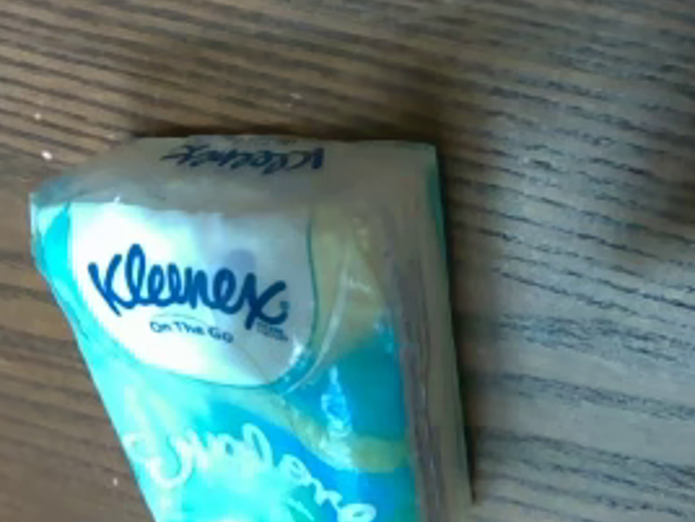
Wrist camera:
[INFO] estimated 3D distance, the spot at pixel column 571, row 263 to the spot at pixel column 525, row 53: 0.030 m
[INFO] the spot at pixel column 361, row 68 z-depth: 0.112 m
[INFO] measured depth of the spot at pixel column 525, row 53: 0.102 m
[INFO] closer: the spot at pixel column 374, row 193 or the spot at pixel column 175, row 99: The spot at pixel column 374, row 193
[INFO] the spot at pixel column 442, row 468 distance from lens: 0.125 m
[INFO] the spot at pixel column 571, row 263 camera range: 0.115 m
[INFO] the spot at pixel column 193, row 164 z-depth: 0.113 m
